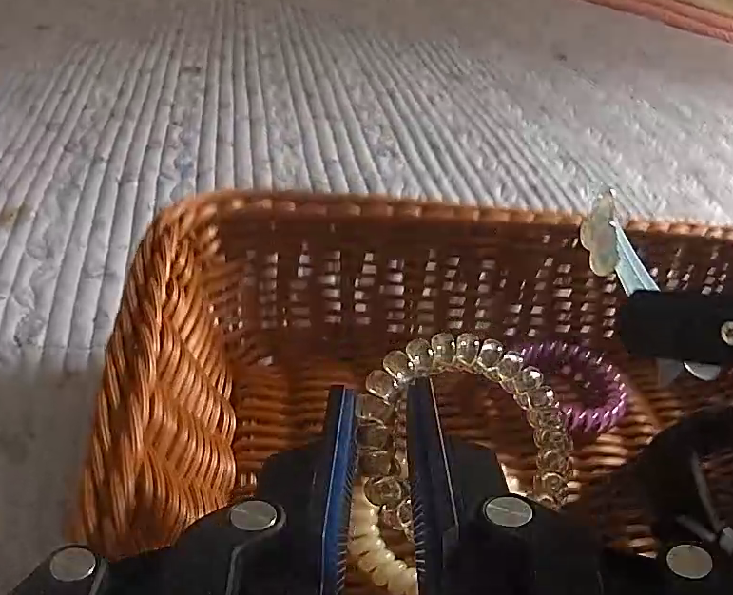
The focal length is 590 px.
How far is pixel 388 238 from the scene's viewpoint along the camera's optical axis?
211mm

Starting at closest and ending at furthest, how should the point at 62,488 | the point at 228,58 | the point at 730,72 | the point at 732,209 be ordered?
the point at 62,488 < the point at 732,209 < the point at 228,58 < the point at 730,72

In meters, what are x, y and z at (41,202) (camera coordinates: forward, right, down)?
(0.278, -0.176, -0.048)

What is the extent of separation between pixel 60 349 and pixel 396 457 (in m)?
0.155

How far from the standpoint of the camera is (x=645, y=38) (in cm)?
81.9

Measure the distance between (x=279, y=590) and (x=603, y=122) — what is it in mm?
510

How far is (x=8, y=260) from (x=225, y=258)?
12.8 centimetres

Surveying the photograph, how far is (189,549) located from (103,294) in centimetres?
19.4

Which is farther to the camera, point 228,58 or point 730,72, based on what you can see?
point 730,72

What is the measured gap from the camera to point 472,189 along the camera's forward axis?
0.353m

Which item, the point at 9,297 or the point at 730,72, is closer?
the point at 9,297

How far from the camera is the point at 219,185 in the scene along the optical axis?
313mm

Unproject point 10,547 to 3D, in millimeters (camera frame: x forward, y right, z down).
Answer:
(154, -116, 84)

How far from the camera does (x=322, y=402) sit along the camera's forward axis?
20.9 cm

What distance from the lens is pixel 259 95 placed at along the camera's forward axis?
405 mm

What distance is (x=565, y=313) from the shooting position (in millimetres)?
236

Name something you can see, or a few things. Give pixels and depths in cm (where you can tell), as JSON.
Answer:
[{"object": "purple spiral hair tie", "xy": [585, 390]}, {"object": "brown wicker basket", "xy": [157, 371], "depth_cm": 14.8}, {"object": "quilted white bedspread", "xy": [195, 86], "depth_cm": 40.5}, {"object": "clip", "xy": [613, 238], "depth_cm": 17.2}]

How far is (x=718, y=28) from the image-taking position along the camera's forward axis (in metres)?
1.017
